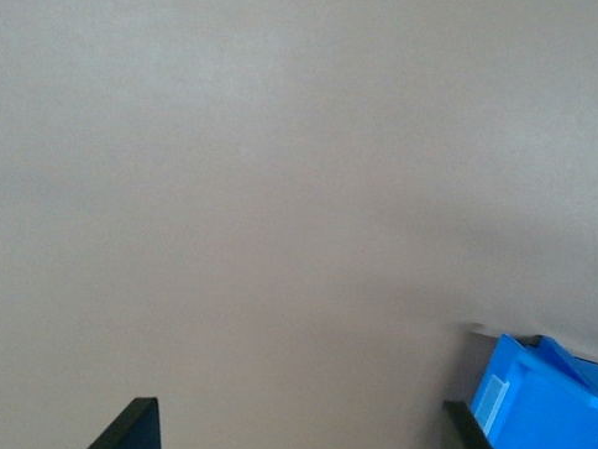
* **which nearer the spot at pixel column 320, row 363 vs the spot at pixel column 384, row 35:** the spot at pixel column 384, row 35
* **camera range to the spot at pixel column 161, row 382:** 25.0 inches
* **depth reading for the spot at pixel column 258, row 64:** 21.5 inches
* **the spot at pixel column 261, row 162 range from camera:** 22.4 inches
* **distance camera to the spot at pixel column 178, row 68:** 21.9 inches
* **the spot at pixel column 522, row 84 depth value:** 20.6 inches
